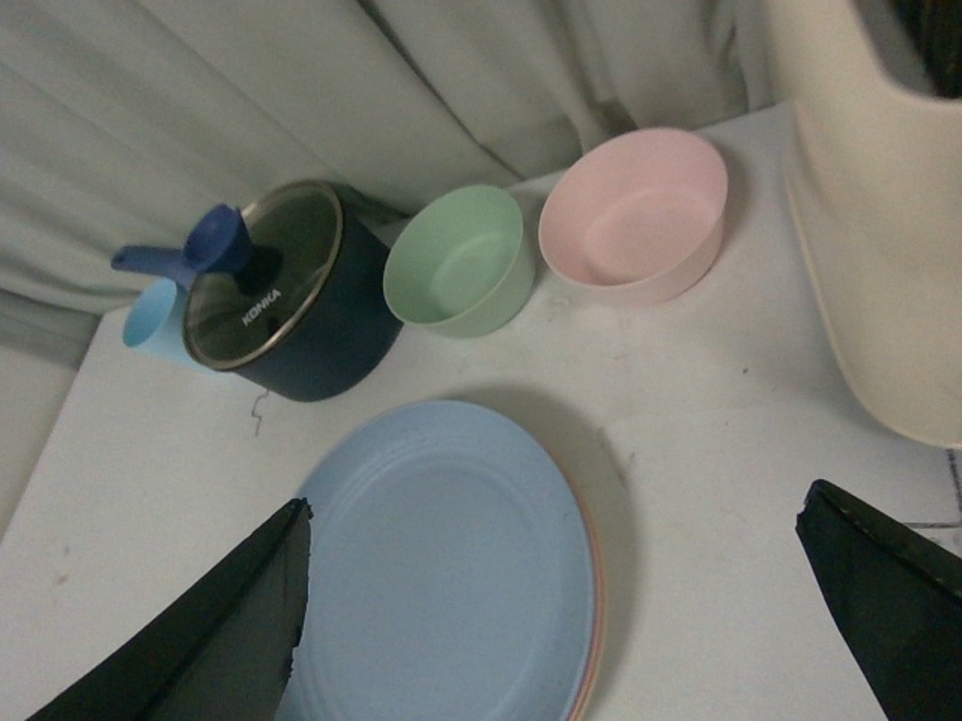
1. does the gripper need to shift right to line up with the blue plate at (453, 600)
no
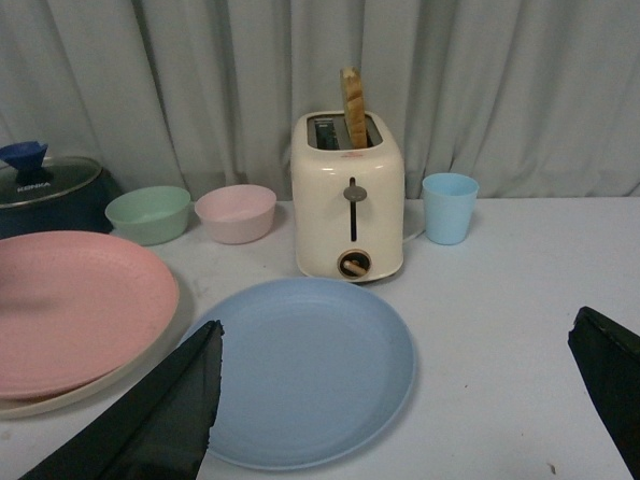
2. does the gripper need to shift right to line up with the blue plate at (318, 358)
no
